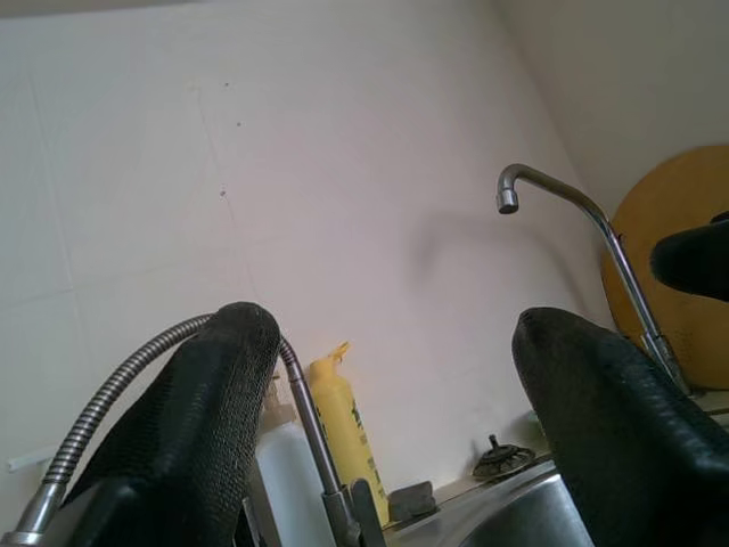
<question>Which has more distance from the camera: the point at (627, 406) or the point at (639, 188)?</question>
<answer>the point at (639, 188)</answer>
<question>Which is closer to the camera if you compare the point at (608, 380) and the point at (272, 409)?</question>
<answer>the point at (608, 380)</answer>
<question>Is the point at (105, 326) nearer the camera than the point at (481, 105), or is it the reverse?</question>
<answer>the point at (105, 326)</answer>
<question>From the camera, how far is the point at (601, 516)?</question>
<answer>3 inches</answer>
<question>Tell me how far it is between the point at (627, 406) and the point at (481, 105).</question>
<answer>32 inches</answer>
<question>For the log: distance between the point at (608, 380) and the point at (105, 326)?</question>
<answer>21 inches</answer>
